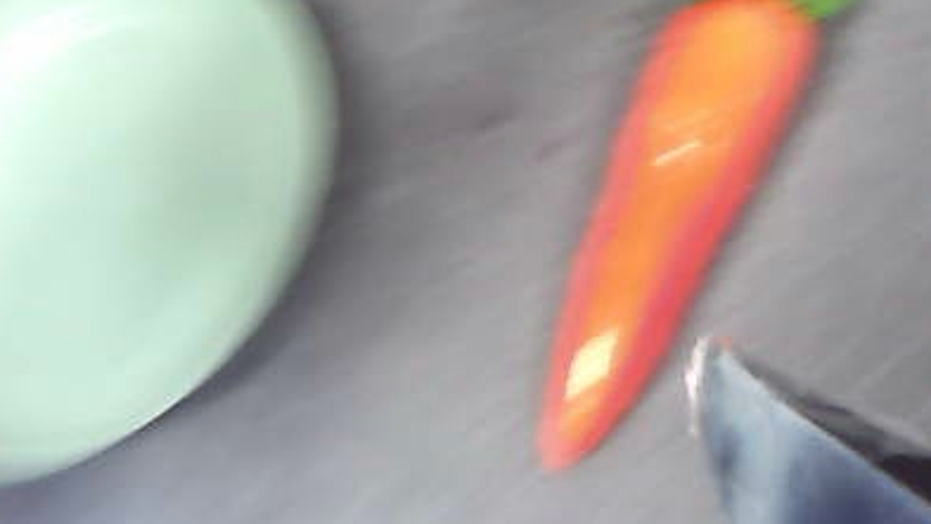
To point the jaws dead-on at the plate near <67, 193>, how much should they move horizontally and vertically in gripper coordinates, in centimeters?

Left 10.0 cm / down 8.5 cm.

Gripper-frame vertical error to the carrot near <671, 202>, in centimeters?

Down 4.6 cm.

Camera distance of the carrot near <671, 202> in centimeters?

Approx. 29.9 cm.

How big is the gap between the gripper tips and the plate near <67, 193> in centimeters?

Approx. 29.0 cm.

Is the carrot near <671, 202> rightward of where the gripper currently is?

Yes.

